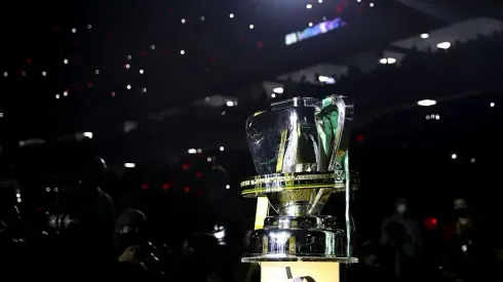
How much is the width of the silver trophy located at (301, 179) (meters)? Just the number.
0.38
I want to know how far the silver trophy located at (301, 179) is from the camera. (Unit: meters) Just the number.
3.25
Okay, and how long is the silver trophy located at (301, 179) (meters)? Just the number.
0.60
